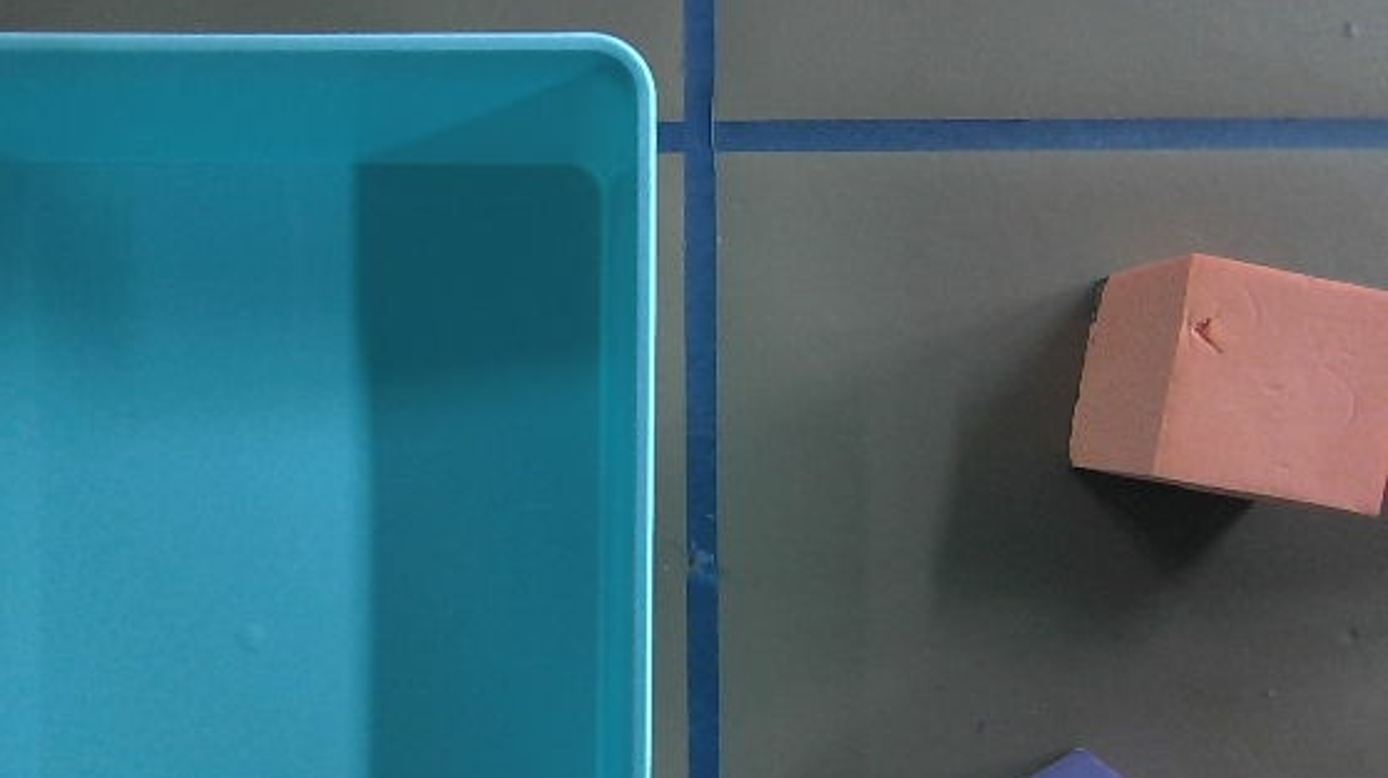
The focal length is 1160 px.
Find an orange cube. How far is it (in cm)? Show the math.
Location: (1235, 376)
Edges: (1222, 490), (1263, 268)
Size in the image = √((1263 - 1222)² + (490 - 268)²) = 226 px
True size ≈ 6.1 cm
Distance = focal length × true size / size in the image = 1160 × 6.1 / 226 = 31.3 cm
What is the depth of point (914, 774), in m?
0.369
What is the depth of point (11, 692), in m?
0.366
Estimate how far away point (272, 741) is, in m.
0.366
